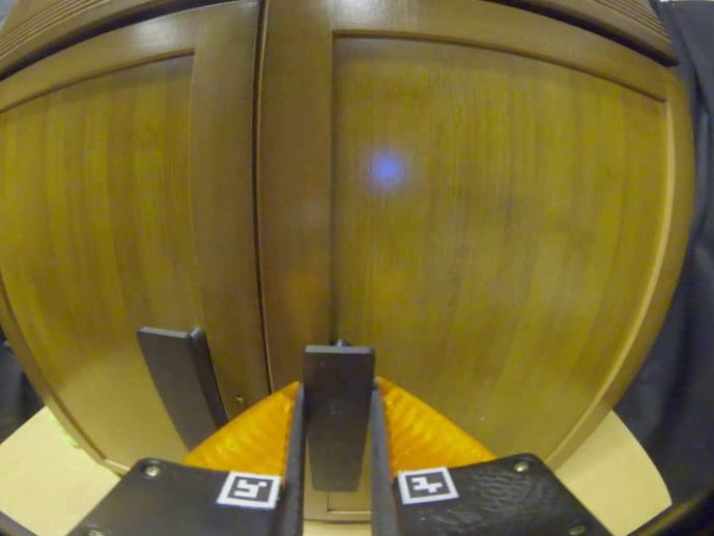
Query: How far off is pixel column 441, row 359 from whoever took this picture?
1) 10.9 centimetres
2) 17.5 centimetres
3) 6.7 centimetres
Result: 2)
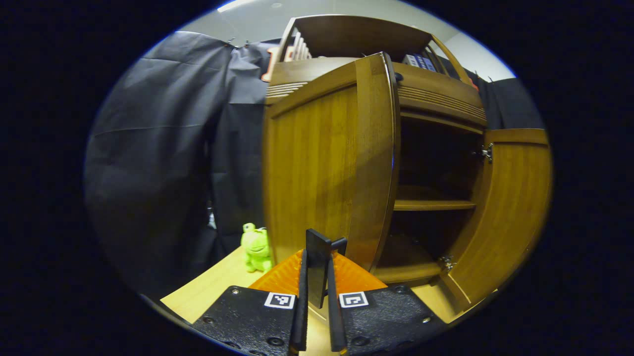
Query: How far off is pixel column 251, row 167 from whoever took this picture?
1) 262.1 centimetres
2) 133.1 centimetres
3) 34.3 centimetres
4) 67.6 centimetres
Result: 4)
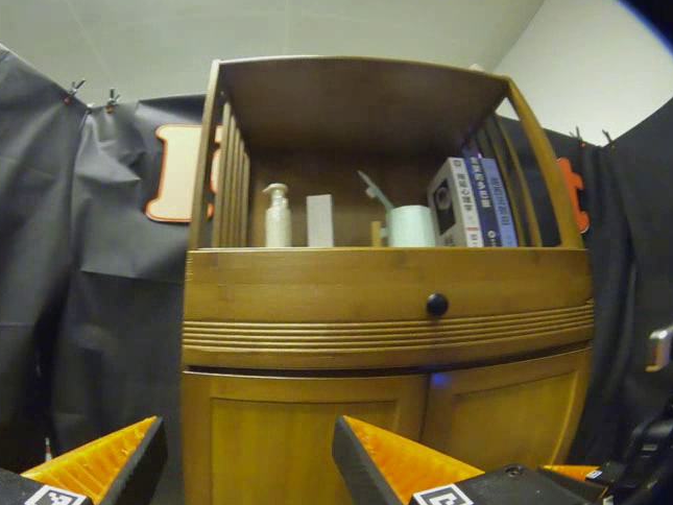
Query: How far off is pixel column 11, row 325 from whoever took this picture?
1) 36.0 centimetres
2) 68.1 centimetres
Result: 1)
